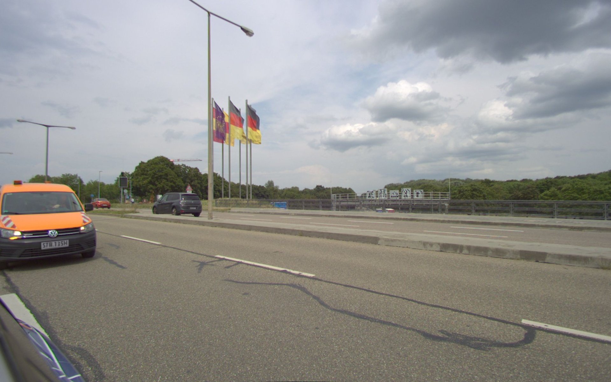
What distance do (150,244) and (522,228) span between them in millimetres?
16620

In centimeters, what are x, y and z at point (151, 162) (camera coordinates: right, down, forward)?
(-3701, -652, 7894)

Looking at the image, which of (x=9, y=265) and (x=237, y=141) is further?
(x=237, y=141)

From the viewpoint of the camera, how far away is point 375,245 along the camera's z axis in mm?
8597

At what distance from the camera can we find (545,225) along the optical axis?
15.8 m

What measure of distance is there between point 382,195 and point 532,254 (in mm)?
44428

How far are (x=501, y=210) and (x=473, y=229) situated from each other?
25.0ft

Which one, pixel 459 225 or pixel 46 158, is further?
pixel 46 158

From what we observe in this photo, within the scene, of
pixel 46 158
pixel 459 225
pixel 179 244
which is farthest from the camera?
pixel 46 158

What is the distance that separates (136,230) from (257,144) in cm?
5105

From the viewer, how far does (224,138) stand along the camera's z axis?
200 feet

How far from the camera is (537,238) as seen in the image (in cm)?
1106

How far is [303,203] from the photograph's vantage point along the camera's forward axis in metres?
32.2

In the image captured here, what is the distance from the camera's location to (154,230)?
14.8 m

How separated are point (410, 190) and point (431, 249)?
143 feet

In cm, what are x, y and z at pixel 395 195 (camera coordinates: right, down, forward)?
(1476, 87, 4951)

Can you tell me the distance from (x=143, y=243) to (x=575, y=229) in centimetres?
1885

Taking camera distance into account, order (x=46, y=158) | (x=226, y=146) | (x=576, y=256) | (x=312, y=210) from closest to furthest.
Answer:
(x=576, y=256)
(x=312, y=210)
(x=46, y=158)
(x=226, y=146)

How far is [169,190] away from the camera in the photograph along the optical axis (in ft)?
256

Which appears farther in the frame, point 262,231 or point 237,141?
point 237,141

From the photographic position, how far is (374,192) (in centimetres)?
5027

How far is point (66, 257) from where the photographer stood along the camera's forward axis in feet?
27.7

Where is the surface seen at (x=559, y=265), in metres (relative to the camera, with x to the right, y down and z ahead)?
(4.92, 1.38, 6.03)
